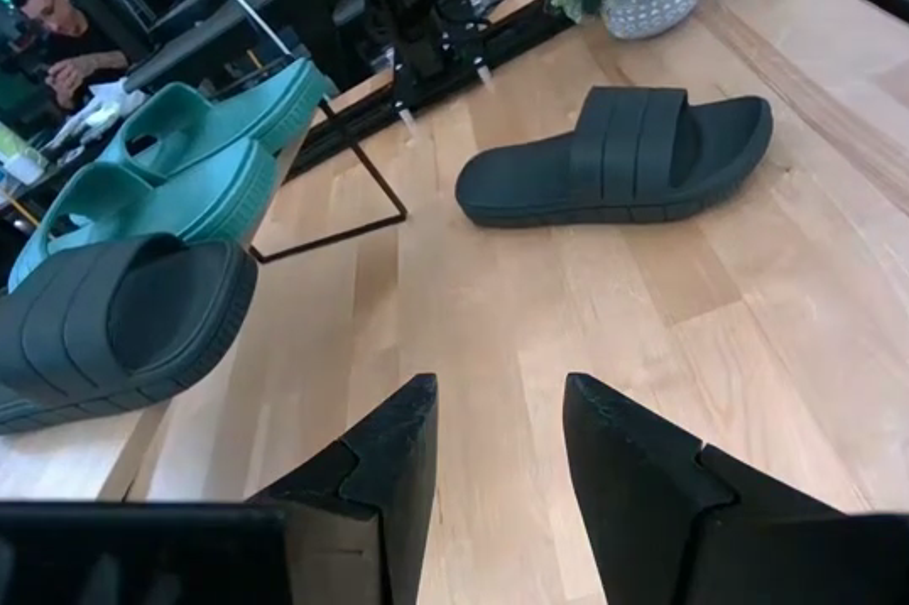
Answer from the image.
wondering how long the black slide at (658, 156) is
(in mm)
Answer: 226
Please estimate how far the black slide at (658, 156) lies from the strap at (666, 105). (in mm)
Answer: 42
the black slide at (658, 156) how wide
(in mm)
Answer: 96
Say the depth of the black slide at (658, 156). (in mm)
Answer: 357
